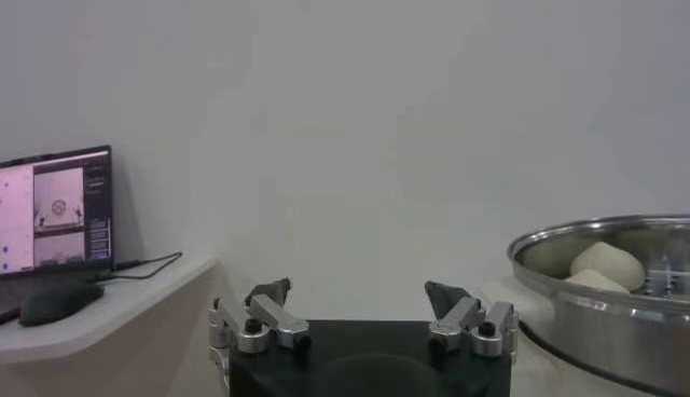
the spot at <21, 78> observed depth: 72.9 cm
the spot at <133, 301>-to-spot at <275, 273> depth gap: 21.7 cm
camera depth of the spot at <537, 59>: 61.4 cm
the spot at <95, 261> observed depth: 67.9 cm
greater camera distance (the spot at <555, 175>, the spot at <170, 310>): the spot at <170, 310>
